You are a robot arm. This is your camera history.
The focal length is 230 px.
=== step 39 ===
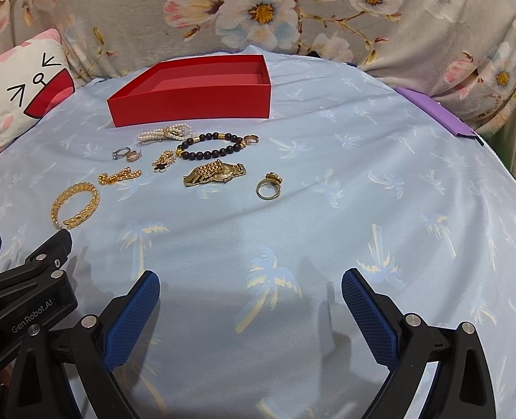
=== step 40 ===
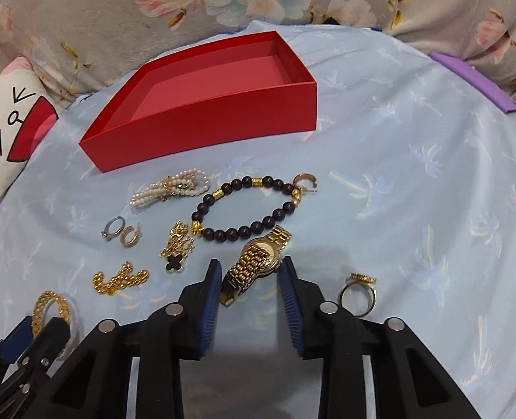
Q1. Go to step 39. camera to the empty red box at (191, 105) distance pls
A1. about 10.9 inches

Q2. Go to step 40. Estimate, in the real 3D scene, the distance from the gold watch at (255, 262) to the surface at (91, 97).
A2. about 21.8 inches

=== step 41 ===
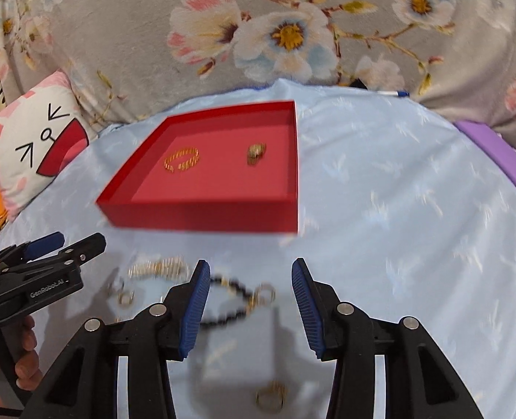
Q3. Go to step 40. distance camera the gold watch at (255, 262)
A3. about 4.8 inches

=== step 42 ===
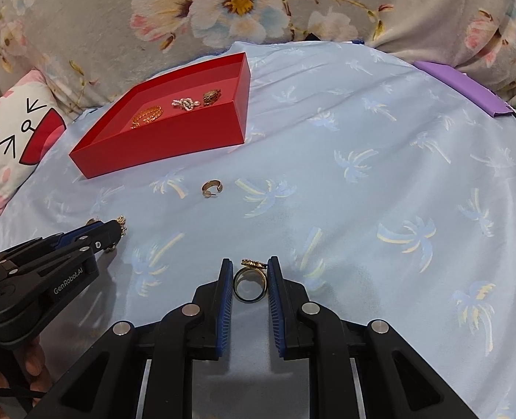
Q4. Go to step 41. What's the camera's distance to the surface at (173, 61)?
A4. about 16.7 inches

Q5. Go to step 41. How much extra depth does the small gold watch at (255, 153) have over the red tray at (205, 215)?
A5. about 3.7 inches

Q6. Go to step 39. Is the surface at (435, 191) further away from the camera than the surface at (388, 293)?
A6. yep

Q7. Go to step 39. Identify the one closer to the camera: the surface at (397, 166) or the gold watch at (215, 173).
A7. the gold watch at (215, 173)

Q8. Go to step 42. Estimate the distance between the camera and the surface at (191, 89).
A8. about 15.3 inches

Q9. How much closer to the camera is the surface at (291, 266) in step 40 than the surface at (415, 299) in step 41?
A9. 1.6 inches

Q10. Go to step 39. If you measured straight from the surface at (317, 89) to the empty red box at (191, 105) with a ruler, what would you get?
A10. about 10.3 inches

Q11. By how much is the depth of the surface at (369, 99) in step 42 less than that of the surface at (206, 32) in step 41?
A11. 4.5 inches

